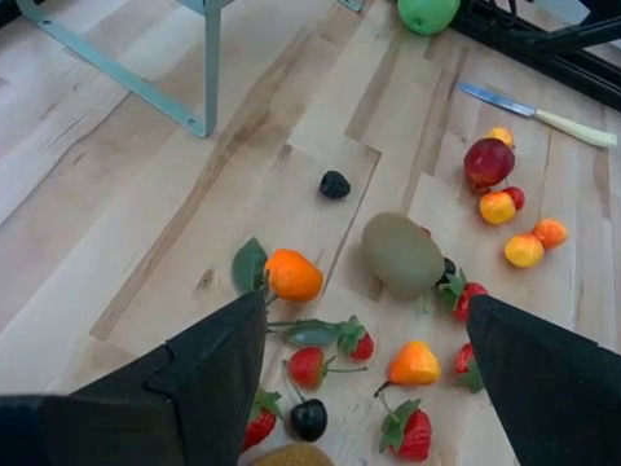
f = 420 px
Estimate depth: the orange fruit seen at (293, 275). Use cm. Close to 28.7 cm.
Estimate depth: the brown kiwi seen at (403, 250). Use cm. Close to 31.7 cm.
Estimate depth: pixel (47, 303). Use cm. Close to 28.0 cm.
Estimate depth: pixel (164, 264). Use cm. Close to 31.0 cm.
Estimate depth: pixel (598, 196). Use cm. Close to 46.2 cm.
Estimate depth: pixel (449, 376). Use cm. Close to 31.2 cm.
